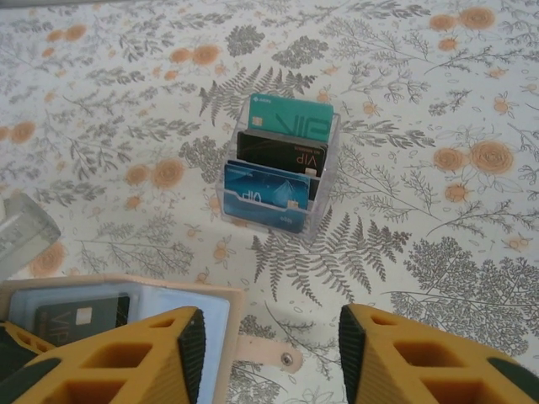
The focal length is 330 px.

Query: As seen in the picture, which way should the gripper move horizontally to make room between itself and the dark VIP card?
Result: right
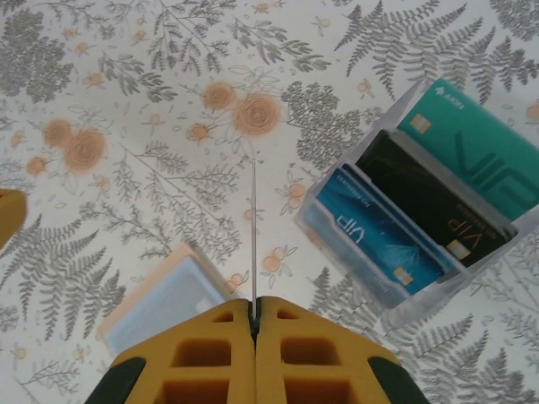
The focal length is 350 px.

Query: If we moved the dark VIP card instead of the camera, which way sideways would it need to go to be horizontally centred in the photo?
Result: left
